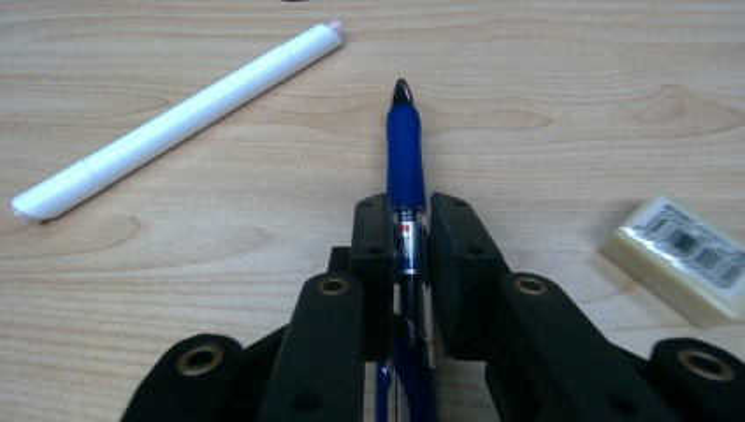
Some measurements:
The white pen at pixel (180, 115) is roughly 0.014 m across.
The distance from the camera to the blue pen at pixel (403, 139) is 0.119 m.
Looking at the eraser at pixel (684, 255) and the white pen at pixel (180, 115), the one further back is the white pen.
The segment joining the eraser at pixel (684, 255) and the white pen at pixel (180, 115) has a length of 0.175 m.
